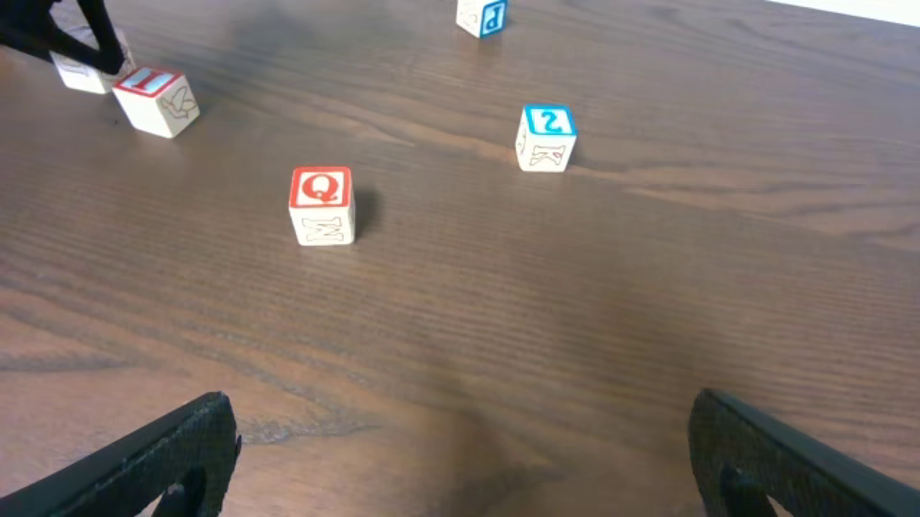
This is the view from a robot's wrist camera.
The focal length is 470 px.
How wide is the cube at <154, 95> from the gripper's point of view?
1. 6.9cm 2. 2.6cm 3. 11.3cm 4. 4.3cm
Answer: 4. 4.3cm
